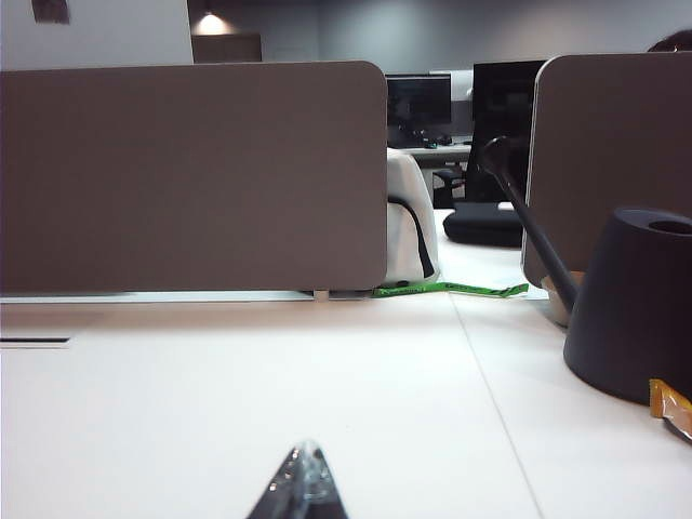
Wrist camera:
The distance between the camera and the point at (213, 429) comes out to 45.6 cm.
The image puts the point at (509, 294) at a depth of 76.4 cm.
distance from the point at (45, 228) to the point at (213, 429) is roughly 45.8 cm
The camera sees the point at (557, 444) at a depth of 42.8 cm.
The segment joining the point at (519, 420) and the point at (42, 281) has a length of 69.4 cm.
